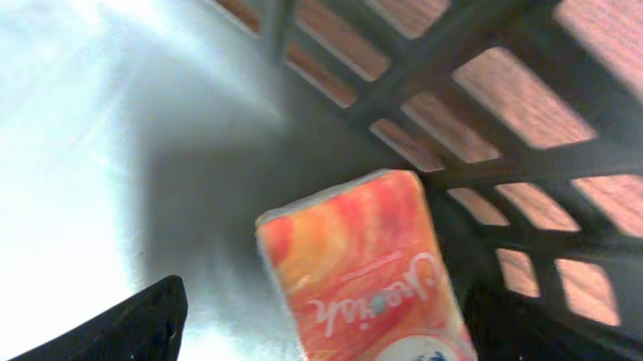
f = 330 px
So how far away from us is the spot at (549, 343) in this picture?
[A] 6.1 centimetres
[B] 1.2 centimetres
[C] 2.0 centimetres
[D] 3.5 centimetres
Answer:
A
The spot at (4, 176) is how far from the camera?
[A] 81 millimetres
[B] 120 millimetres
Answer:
B
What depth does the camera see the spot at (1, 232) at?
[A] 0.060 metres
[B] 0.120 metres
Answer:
B
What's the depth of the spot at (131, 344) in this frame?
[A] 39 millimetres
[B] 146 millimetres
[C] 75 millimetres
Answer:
C
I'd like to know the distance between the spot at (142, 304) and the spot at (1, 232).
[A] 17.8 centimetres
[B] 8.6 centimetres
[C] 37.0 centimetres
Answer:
B
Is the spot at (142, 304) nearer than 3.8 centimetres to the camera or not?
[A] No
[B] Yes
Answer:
A
